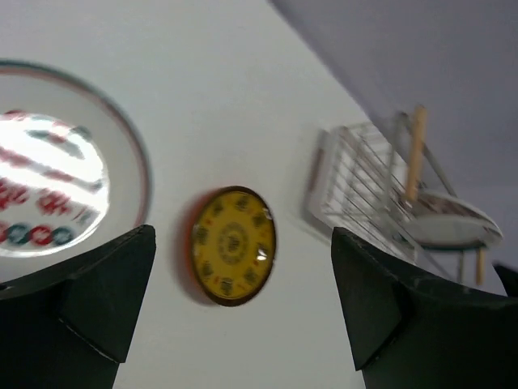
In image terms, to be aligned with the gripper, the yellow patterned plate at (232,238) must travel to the right.
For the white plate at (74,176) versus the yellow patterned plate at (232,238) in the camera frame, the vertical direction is up.
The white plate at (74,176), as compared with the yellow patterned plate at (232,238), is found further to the left in the image.
